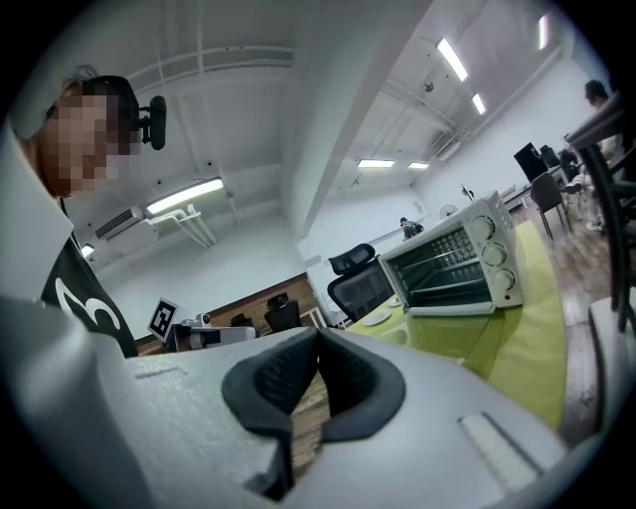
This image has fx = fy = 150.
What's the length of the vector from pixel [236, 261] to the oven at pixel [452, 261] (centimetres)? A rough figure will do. 343 cm.
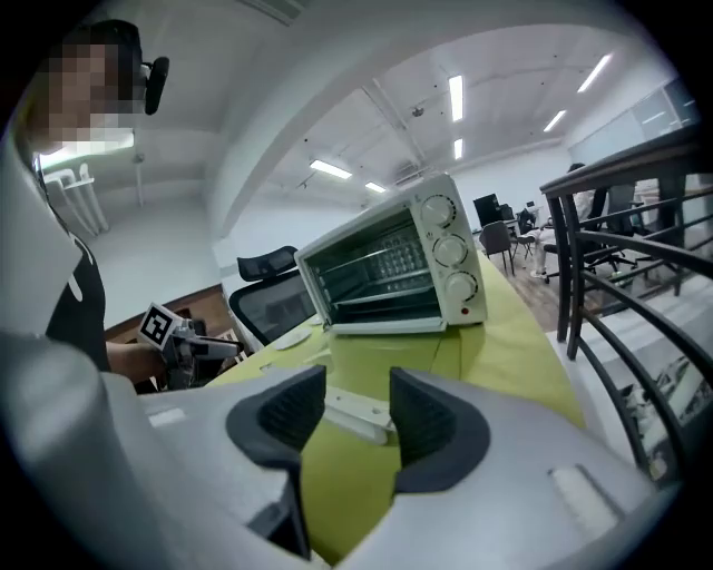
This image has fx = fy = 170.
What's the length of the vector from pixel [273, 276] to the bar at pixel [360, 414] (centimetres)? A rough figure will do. 84 cm.
